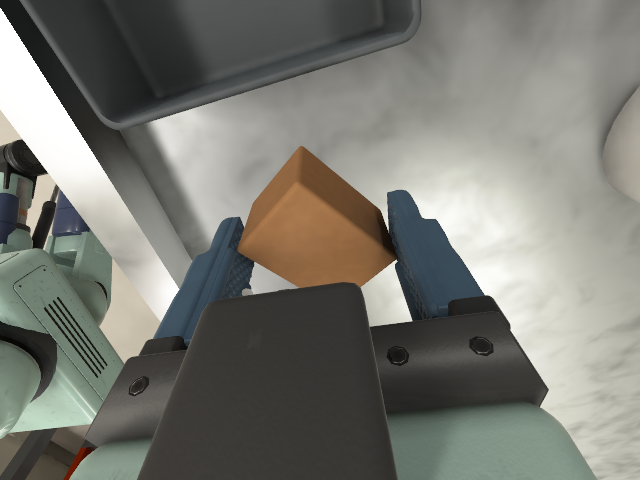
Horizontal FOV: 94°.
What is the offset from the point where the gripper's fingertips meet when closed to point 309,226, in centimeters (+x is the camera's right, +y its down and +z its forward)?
(-0.3, 0.1, -3.2)

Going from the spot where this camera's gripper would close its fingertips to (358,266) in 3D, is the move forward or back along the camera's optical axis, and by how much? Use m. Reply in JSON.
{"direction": "back", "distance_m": 0.019}

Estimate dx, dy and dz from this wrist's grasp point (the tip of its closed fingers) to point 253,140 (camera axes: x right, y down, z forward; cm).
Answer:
(-5.3, -7.5, 8.7)

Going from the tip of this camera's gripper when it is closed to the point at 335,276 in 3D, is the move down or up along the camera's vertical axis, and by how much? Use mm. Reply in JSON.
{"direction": "down", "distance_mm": 25}

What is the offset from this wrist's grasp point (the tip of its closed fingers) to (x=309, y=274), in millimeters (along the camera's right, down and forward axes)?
(-3, 24, -16)

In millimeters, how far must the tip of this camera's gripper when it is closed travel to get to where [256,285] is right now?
205

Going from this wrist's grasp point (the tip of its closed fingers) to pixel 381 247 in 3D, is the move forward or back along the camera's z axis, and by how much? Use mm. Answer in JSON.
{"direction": "back", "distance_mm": 25}

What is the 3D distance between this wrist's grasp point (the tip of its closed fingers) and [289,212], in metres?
0.038

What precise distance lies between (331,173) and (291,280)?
5.7cm

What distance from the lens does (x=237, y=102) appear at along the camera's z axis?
228 mm

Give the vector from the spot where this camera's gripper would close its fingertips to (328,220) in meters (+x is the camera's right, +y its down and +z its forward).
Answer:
(0.005, -0.001, -0.034)

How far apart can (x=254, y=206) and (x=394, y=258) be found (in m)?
0.076

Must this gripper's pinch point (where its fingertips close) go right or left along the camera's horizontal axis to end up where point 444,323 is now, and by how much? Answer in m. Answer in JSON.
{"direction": "right", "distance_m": 0.031}

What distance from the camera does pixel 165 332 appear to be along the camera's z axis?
9.6 centimetres

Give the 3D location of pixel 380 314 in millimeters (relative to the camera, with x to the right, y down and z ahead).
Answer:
(76, 93, 374)

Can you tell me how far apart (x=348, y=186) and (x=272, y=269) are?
0.194ft

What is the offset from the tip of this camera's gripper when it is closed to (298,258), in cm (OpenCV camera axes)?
(-0.8, 1.6, -2.2)

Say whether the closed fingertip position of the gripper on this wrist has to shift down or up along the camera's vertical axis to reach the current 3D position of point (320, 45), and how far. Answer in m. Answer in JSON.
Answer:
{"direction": "up", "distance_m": 0.125}

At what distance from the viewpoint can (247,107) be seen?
0.755ft

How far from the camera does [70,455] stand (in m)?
2.653
